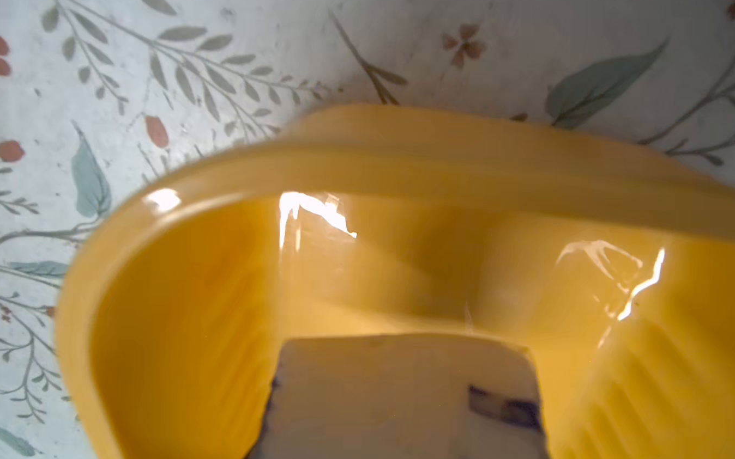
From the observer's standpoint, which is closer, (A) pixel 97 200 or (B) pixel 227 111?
(B) pixel 227 111

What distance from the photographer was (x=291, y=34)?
0.104 m

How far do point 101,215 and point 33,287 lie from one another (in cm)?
5.3

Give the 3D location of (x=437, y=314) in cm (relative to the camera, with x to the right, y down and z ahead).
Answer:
(2.6, 2.9, 13.6)

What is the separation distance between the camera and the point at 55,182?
137mm

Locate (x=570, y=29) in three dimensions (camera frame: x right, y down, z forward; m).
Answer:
(0.056, -0.051, 0.095)

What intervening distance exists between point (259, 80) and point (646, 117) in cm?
11.7

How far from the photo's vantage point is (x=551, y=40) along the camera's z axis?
0.316 ft

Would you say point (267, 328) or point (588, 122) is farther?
point (267, 328)

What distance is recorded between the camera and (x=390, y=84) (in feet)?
0.353

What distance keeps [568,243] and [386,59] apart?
80mm

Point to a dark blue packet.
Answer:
[398,405]

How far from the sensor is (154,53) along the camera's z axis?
0.364 feet

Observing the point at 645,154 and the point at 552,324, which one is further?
the point at 552,324

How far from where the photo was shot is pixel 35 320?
17.4 centimetres

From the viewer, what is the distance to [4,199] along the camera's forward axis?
142 millimetres

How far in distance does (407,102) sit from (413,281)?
0.185 feet

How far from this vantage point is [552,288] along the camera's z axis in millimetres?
124
